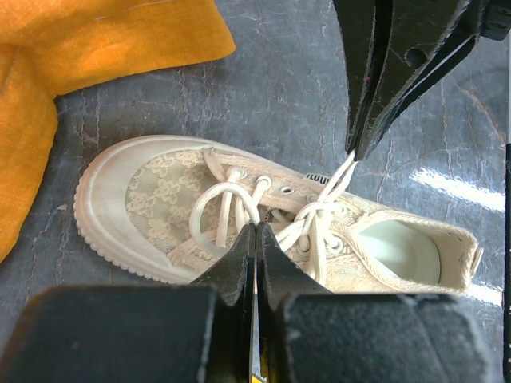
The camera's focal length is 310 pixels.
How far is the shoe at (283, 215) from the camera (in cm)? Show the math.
Real size ~ 21.6 cm
Opposite edges: (74, 203), (451, 225)
Size in the image = sqrt((451 - 74)**2 + (225 - 203)**2) = 378 px
Distance = focal length * real size / size in the image = 310 * 21.6 / 378 = 17.7 cm
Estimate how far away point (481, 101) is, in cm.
33.7
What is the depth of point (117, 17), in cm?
18.9
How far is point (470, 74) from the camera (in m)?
0.34
